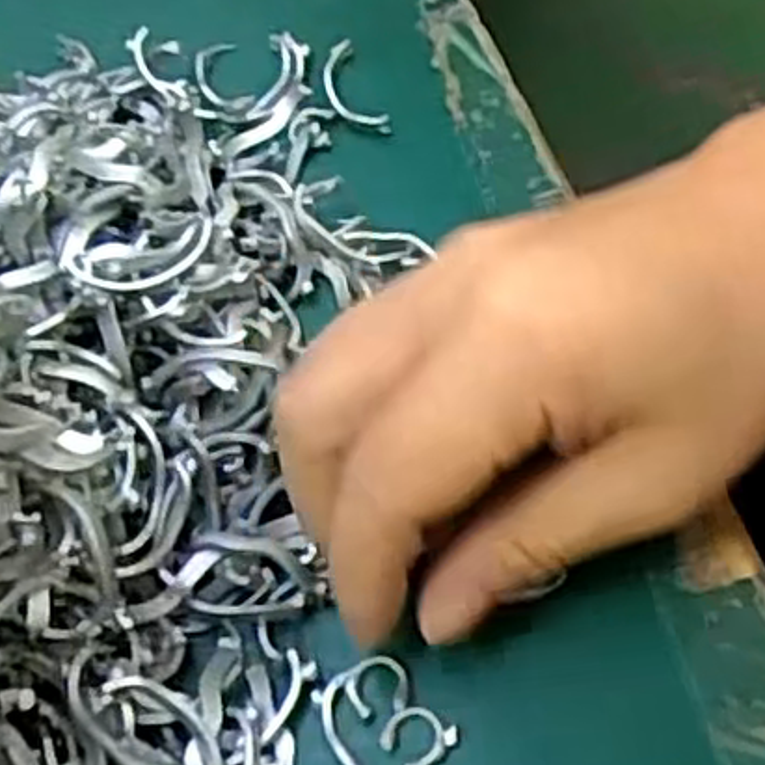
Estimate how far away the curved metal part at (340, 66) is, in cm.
34.5
